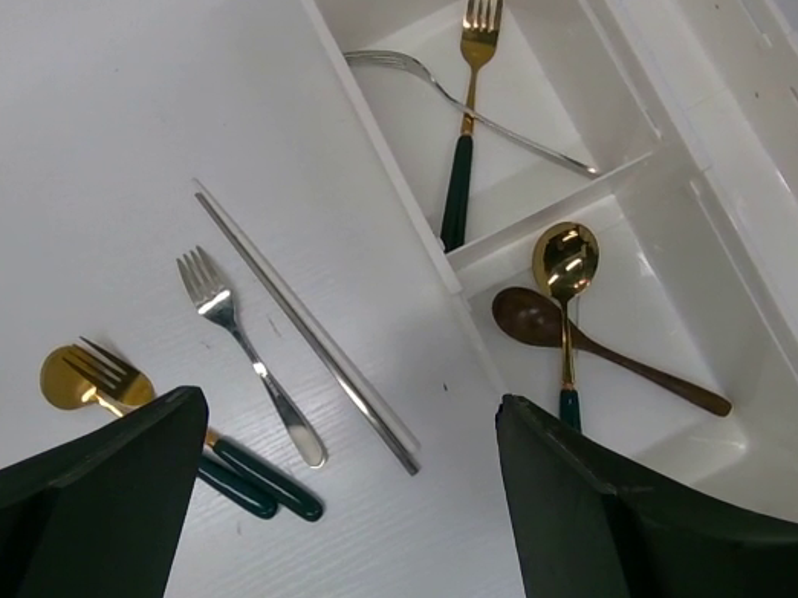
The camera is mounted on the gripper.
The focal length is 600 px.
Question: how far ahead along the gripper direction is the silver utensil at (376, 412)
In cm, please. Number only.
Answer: 12.5

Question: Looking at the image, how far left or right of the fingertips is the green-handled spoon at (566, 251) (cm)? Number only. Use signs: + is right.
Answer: 11.8

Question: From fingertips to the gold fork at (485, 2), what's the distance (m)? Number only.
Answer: 0.340

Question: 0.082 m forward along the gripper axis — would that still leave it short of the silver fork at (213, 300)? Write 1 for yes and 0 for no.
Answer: 1

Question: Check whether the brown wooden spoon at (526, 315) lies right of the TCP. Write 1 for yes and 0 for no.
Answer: 1

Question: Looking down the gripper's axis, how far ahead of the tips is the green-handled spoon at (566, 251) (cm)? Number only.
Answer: 18.0

